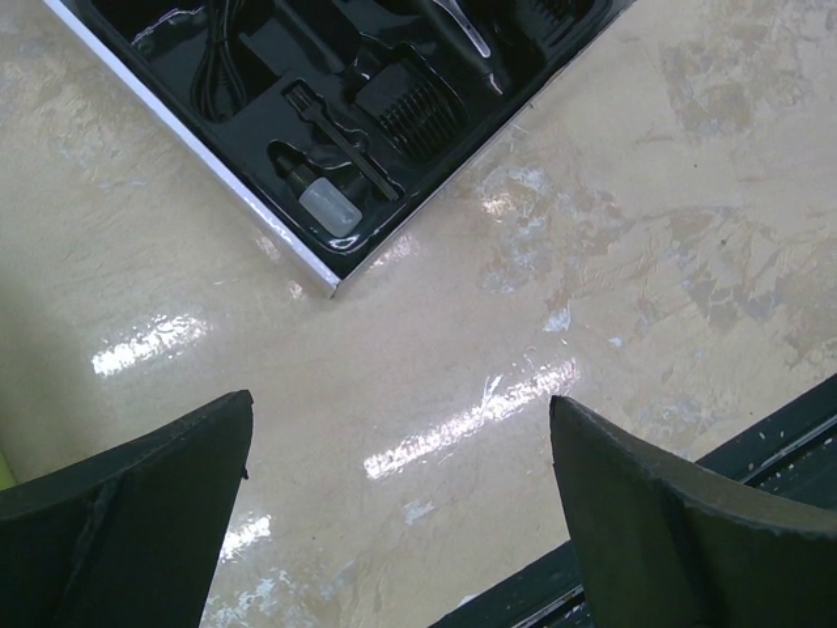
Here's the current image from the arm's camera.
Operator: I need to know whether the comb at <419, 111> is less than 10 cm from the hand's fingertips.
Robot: nope
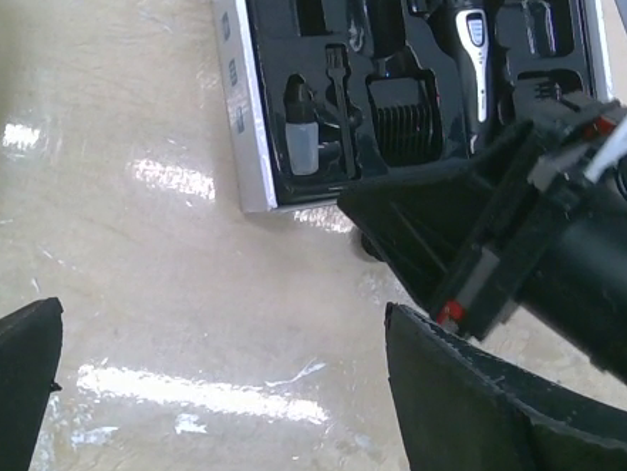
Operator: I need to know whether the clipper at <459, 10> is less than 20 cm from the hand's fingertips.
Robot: nope
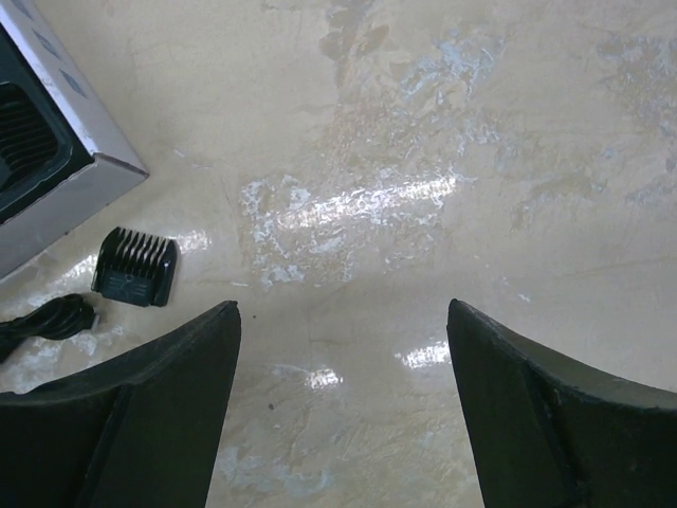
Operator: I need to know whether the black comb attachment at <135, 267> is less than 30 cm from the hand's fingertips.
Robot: yep
